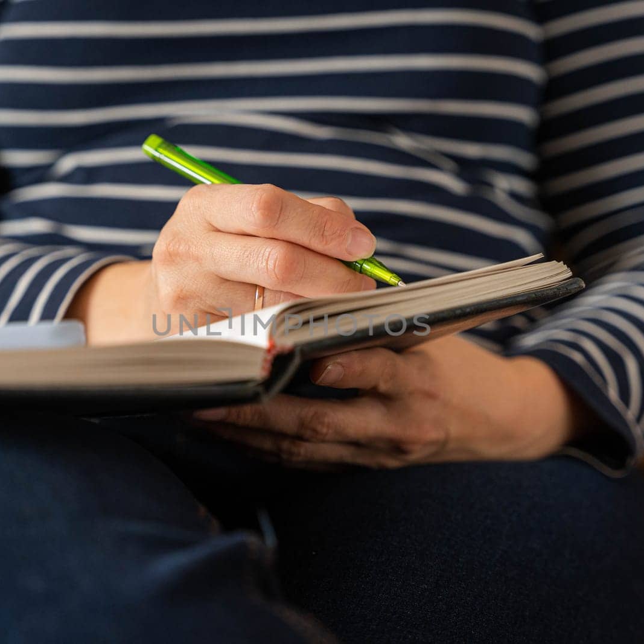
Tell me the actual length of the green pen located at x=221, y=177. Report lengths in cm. 13.5
